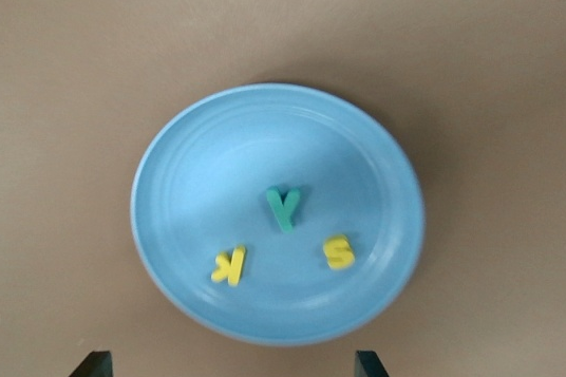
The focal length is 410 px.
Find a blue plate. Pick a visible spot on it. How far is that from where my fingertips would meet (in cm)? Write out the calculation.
Where the fingertips would meet: pixel (235, 360), depth ≈ 16.4 cm
Blue plate: pixel (174, 158), depth ≈ 28.1 cm
Ahead = object depth - fingertip depth = 28.1 - 16.4 = 11.7 cm
Right of the fingertips ≈ -4.9 cm
Down from the fingertips ≈ -9.4 cm
Distance = √(ahead² + right² + down²) = √(11.7² + (-4.9)² + (-9.4)²) = 15.8 cm
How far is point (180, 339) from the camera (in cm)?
36.3
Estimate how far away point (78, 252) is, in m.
0.336
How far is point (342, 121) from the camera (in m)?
0.256
